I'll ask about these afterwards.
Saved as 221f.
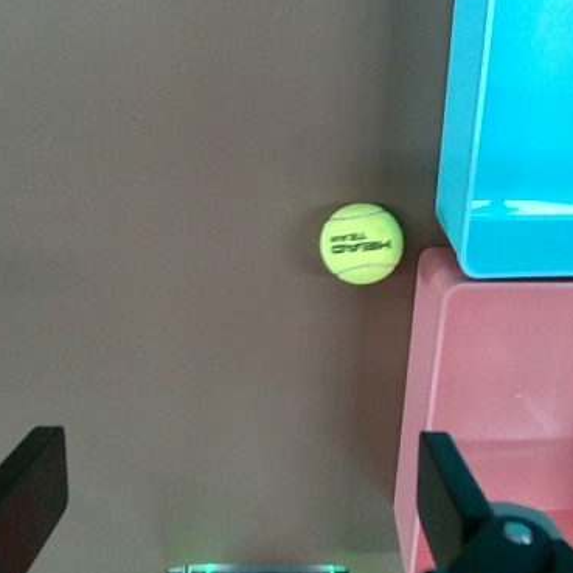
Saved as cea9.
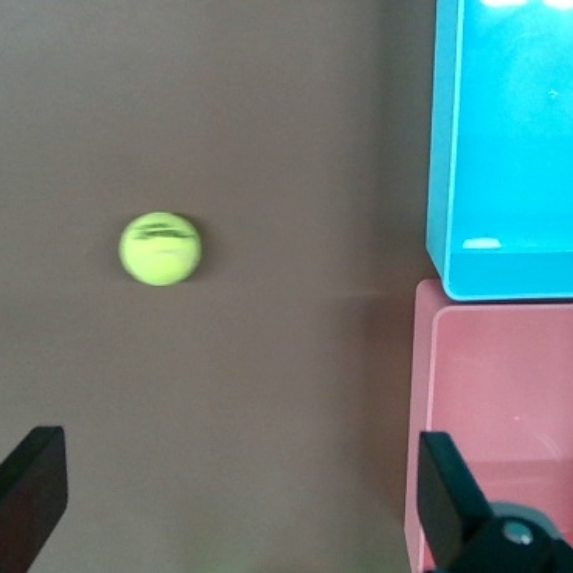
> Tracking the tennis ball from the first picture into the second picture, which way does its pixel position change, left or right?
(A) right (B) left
(B) left
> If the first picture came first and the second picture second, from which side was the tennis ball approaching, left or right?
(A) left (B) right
(B) right
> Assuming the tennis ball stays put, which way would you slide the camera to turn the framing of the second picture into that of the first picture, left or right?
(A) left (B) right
(A) left
